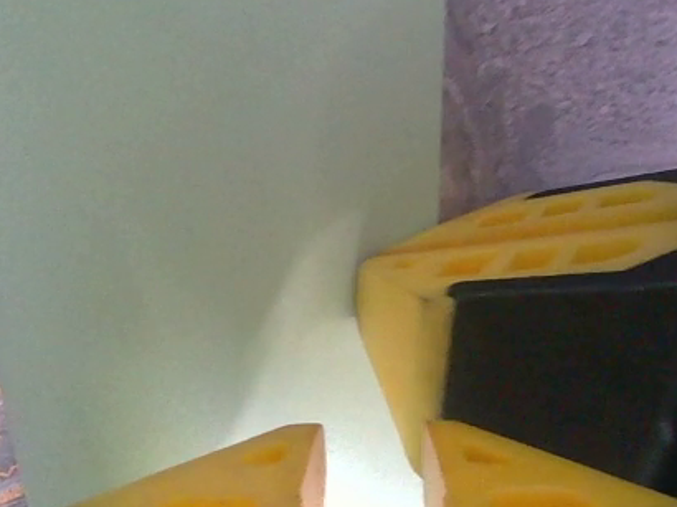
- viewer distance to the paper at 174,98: 102mm
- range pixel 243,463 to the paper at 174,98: 57mm
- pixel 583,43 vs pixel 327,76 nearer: pixel 327,76
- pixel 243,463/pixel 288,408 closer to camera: pixel 243,463
